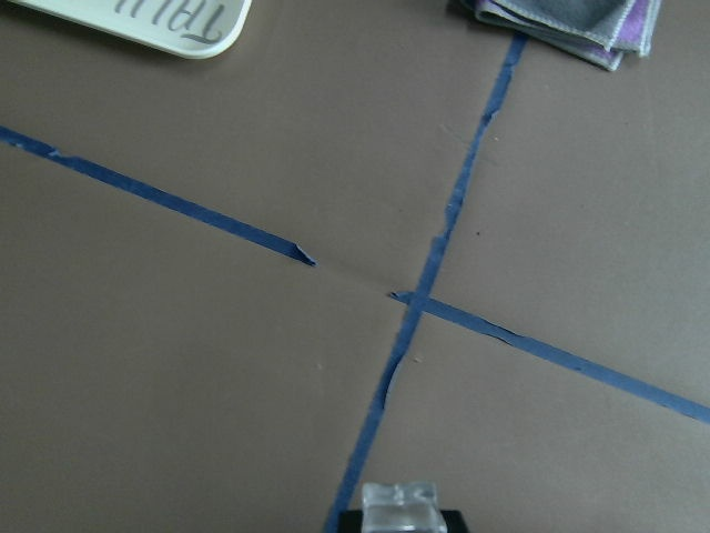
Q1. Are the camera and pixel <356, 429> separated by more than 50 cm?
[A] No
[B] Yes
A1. [A] No

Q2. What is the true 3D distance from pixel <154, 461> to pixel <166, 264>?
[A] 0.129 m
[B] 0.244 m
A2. [A] 0.129 m

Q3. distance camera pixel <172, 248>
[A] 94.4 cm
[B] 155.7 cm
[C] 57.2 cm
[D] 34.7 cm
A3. [D] 34.7 cm

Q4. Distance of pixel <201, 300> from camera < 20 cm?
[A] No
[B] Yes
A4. [A] No

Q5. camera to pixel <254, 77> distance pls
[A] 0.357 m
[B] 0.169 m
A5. [A] 0.357 m

